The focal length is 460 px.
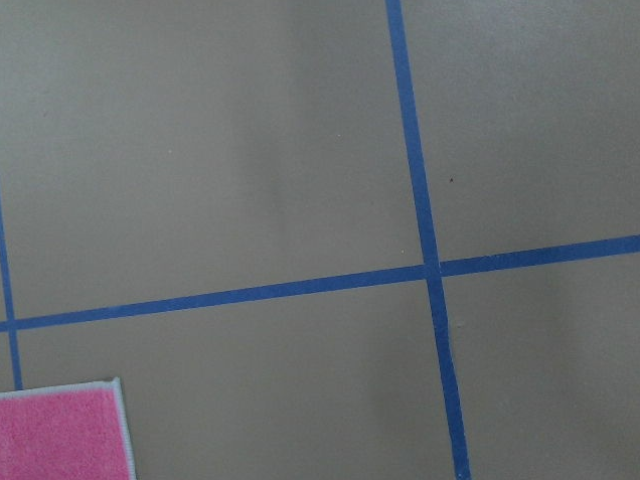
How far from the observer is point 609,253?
278 mm

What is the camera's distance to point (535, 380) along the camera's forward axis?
29.1cm

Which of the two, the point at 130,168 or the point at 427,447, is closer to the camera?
the point at 427,447

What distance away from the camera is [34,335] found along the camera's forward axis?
427 mm

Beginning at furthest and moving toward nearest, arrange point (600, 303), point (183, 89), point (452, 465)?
point (183, 89) → point (452, 465) → point (600, 303)

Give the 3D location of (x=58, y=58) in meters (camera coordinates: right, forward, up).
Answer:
(-0.237, 0.420, 0.165)

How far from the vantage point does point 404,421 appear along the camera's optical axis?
1.040ft

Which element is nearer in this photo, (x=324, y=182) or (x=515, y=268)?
(x=515, y=268)

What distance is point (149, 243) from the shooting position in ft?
1.268

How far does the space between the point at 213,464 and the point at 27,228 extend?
0.899ft

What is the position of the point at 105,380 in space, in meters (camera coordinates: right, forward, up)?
(-0.185, 0.400, -0.122)

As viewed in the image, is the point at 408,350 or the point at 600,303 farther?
the point at 408,350

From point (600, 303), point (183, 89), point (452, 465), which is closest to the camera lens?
point (600, 303)

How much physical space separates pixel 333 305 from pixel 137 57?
0.871 feet

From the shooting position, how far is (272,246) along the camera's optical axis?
0.350 m

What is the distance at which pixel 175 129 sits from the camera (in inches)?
14.89

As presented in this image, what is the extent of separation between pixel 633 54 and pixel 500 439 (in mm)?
249

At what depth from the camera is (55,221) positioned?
420 mm

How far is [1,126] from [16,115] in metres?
0.022

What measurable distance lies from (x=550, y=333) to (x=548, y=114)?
0.137m

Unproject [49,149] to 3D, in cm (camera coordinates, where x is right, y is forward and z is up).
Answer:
(-24.7, 42.3, 8.3)

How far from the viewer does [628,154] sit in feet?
0.902

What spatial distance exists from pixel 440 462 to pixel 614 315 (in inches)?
5.68
